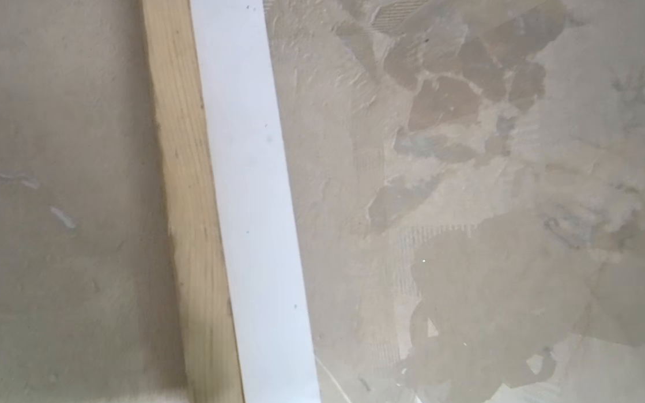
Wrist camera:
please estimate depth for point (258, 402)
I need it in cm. about 13.1 cm
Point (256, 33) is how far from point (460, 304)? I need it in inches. about 4.8 in
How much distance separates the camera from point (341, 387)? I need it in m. about 0.144 m
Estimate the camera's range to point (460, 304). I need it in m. about 0.166 m
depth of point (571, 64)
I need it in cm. about 19.2 cm
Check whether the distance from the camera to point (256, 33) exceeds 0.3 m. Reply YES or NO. NO
